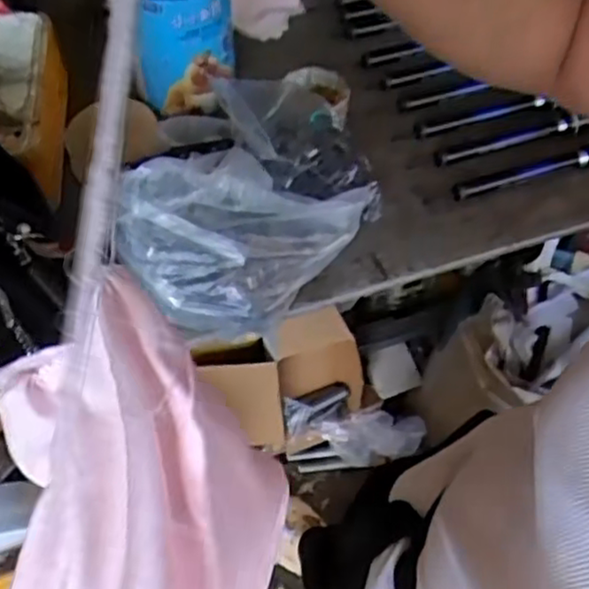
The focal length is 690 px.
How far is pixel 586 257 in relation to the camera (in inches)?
44.48

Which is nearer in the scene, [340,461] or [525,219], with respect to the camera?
[525,219]

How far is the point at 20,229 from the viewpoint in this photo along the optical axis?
0.532 meters

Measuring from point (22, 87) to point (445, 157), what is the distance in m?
0.484

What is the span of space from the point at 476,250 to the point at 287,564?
0.761 m

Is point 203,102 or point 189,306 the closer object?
point 189,306

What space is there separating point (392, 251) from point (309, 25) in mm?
356

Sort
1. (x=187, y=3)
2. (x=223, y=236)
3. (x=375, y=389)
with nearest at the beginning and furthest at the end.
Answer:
(x=223, y=236) < (x=187, y=3) < (x=375, y=389)

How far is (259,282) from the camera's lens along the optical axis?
63.5 centimetres

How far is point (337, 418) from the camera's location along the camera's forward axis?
1.262 metres

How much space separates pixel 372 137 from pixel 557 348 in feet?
1.736

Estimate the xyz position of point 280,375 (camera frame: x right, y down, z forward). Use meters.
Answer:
(-0.024, 0.141, 1.199)

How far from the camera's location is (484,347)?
3.550 feet

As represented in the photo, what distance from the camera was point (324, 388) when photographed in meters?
1.279

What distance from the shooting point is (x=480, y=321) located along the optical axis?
108.6cm

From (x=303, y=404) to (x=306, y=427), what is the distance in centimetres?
4.2

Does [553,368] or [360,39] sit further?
[553,368]

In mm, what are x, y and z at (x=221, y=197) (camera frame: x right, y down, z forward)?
(-64, -86, 616)

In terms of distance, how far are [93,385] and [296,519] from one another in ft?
3.625

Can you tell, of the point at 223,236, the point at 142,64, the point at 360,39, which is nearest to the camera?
the point at 223,236

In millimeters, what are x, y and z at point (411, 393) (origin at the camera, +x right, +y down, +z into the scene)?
(223, 189, 1323)

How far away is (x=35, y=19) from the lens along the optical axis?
0.758m

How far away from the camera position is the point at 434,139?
0.780 metres
